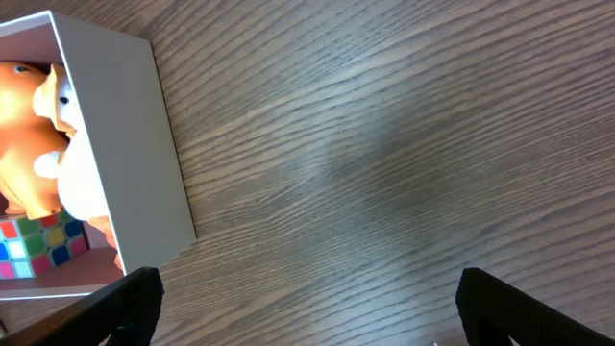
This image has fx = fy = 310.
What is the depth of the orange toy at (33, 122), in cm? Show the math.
Physical size ≈ 12.9 cm
Edge pixels: (33, 67), (33, 218)
Apparent size = 218 - 67 = 151 px
Distance = focal length * physical size / apparent size = 310 * 12.9 / 151 = 26.5 cm
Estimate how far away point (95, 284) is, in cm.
25.1
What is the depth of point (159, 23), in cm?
27.2
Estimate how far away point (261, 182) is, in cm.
28.2
